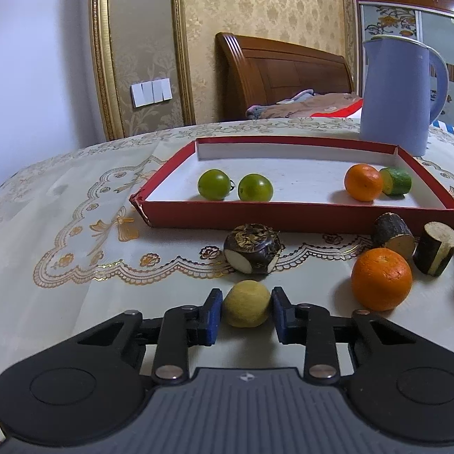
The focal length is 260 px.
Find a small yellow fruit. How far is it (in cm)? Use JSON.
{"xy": [246, 304], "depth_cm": 13.5}
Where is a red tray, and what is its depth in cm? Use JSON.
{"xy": [298, 219], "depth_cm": 21.6}
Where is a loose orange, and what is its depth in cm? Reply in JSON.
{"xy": [381, 279], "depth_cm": 14.3}
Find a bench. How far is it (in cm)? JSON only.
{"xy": [57, 279], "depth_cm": 19.0}
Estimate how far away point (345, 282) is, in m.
0.18
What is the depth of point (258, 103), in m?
1.19
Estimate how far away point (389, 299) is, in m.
0.14
